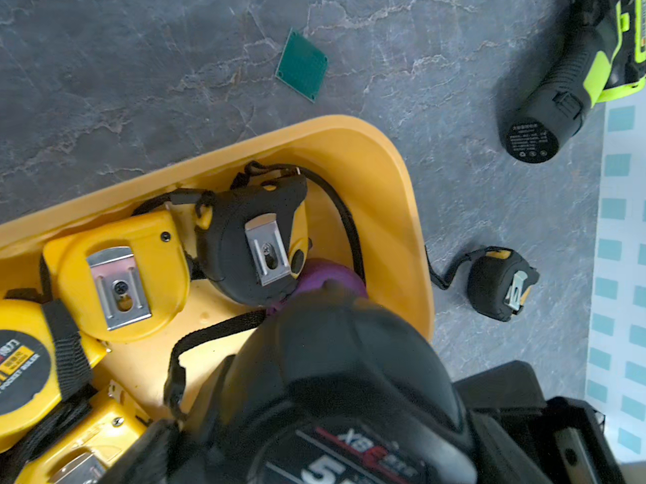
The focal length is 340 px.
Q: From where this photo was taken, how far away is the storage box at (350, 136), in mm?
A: Depth: 175 millimetres.
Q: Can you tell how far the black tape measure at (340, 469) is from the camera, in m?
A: 0.078 metres or so.
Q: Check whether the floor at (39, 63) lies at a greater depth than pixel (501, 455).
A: yes
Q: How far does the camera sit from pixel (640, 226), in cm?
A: Somewhere near 48.3 centimetres.
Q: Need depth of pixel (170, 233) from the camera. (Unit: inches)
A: About 6.4 inches from the camera.
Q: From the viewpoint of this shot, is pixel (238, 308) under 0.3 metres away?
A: yes
